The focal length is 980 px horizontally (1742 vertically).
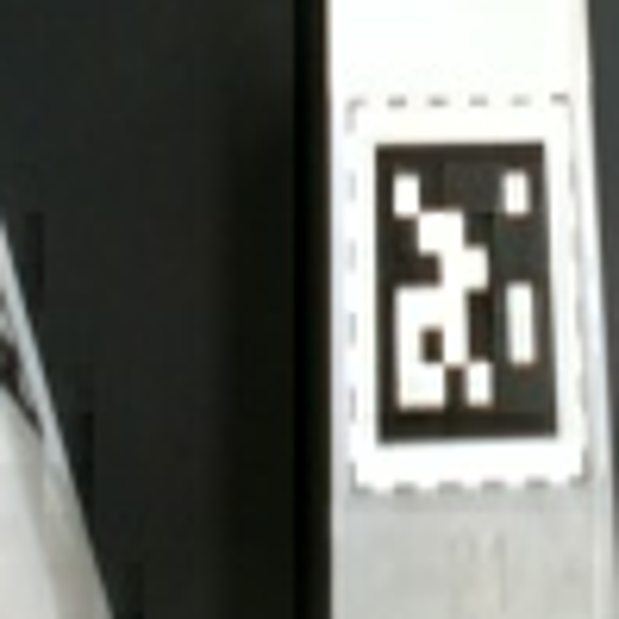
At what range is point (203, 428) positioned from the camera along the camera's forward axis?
139 millimetres

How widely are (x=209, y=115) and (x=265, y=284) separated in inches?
0.68

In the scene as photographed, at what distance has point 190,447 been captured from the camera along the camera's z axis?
5.48 inches

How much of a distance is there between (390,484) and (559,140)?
3.0 centimetres

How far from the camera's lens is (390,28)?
0.374 feet

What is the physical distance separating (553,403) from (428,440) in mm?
14

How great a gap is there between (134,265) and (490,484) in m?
0.06

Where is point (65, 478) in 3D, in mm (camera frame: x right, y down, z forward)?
(-31, 12, 134)

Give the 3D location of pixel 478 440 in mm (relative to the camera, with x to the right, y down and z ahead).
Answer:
(18, 8, 104)

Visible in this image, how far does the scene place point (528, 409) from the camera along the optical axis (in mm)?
104

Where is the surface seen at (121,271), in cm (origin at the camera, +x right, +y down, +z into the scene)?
(-2.6, -0.3, 14.5)

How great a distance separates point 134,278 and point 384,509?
54 mm

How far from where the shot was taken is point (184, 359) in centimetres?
14.2

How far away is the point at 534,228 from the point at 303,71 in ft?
0.17

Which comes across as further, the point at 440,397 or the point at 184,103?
the point at 184,103

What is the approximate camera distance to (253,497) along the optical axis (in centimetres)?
13.7

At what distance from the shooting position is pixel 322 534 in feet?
0.44

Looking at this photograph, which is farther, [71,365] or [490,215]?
[71,365]

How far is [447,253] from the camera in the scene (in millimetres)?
108

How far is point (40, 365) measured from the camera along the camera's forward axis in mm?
143
